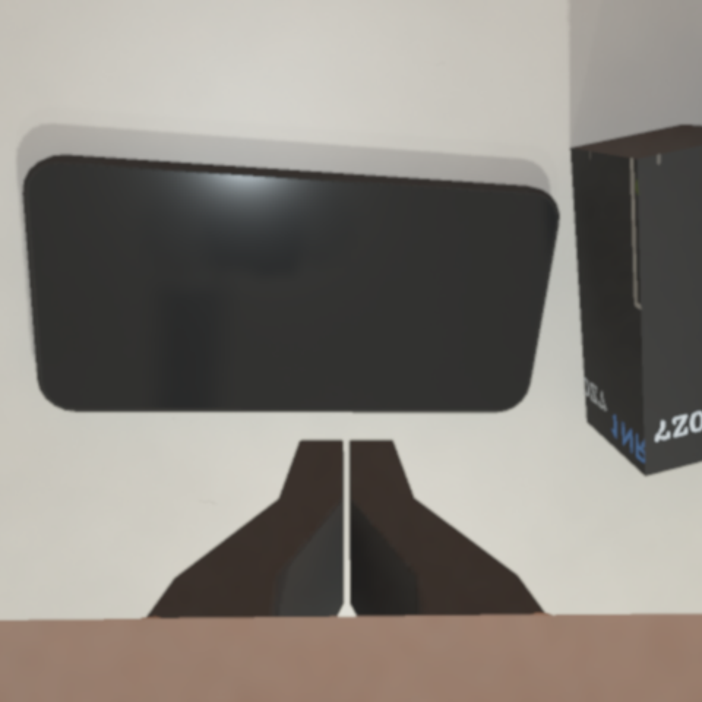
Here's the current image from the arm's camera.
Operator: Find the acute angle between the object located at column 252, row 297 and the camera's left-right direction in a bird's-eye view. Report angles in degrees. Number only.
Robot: 5
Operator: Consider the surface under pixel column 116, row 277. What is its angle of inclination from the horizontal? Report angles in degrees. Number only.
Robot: 0
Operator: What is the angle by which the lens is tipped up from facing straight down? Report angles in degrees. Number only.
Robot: 22
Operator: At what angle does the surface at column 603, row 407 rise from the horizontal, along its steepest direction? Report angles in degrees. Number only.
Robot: 90
